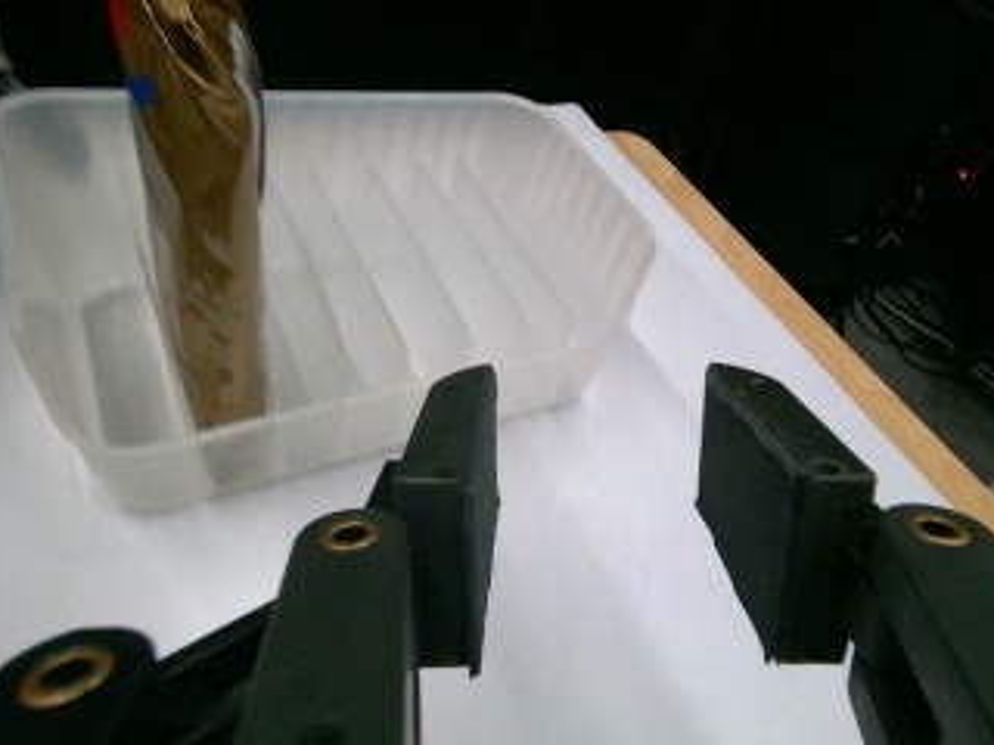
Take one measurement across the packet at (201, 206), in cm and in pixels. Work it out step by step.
Physical size ~ 3.1 cm
Edges: (151, 216), (260, 195)
Size in the image = sqrt((260 - 151)**2 + (216 - 195)**2) = 111 px
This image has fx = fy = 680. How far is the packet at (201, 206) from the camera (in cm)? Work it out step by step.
Distance from the camera = focal length * physical size / size in the image = 680 * 3.1 / 111 = 19.0 cm
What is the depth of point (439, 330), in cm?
35.0
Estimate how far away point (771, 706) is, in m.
0.264
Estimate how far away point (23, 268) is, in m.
0.217
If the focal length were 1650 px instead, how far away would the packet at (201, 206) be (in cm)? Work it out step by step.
Distance from the camera = focal length * physical size / size in the image = 1650 * 3.1 / 111 = 46.1 cm
